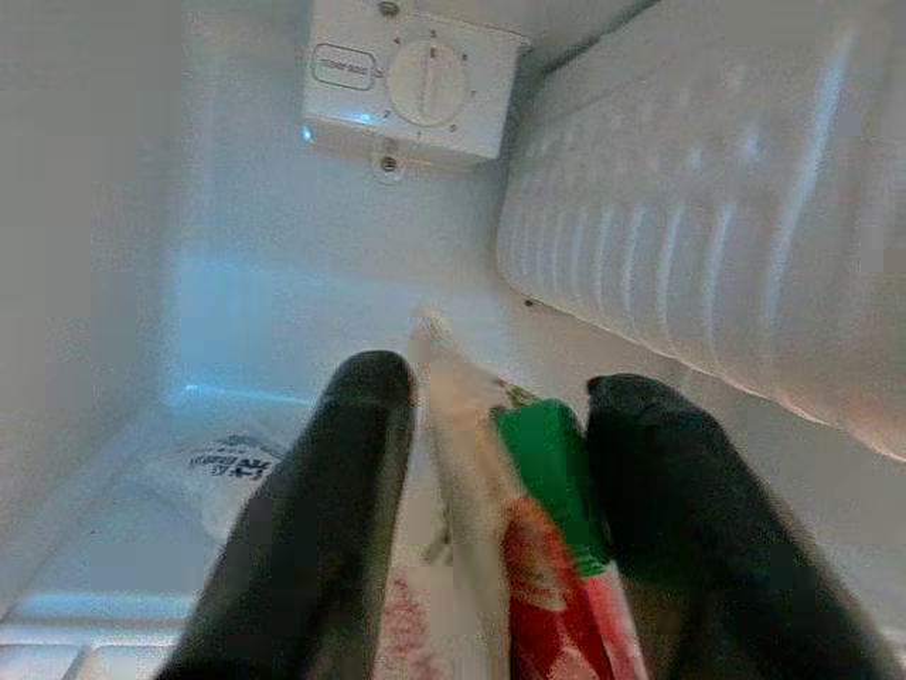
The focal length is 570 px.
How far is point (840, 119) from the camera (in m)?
0.091
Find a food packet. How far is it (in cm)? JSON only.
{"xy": [531, 568], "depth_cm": 7.2}
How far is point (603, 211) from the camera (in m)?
0.173
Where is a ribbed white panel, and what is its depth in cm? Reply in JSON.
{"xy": [708, 228], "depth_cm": 12.1}
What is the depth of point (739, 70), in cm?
11.8
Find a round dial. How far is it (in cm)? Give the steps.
Location: (412, 78)
Opposite edges: (388, 82), (466, 82)
Apparent size = 466 - 388 = 78 px
True size ≈ 2.9 cm
Distance = focal length * true size / apparent size = 570 * 2.9 / 78 = 21.2 cm
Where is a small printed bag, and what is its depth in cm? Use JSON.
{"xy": [228, 469], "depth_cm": 23.5}
